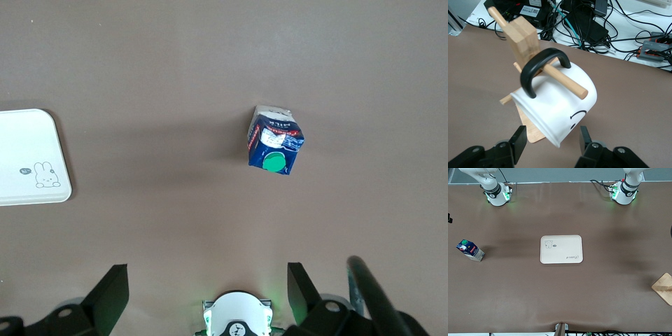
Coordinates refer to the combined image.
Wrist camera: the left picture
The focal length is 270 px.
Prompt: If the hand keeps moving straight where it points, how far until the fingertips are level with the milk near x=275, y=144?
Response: Close to 23.9 centimeters.

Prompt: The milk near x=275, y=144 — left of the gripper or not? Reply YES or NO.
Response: NO.

